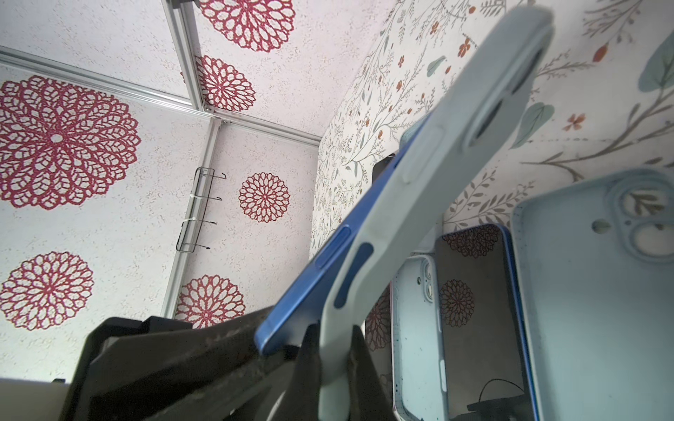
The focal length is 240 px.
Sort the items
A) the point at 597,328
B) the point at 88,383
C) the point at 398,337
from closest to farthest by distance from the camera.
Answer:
1. the point at 88,383
2. the point at 597,328
3. the point at 398,337

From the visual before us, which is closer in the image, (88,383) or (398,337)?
(88,383)

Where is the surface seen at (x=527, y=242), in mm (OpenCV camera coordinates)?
(132, 25, 162)

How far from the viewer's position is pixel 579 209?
0.138 meters

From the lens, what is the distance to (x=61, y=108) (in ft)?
2.238

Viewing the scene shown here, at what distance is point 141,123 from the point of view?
74.4 centimetres

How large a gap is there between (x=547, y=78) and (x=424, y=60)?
7.13 inches

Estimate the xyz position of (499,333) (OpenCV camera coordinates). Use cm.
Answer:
(11.4, 8.4, 16.2)

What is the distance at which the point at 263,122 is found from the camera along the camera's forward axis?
85.7cm

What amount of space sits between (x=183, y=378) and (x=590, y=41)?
278 millimetres

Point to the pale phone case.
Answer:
(420, 183)

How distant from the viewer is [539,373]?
140 mm

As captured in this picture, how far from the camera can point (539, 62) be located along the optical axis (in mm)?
65

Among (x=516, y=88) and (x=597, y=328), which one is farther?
(x=597, y=328)

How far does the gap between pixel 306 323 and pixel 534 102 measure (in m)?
0.212

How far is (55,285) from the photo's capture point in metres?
0.587

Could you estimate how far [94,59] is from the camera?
0.665 metres

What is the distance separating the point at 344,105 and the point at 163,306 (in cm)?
70.6
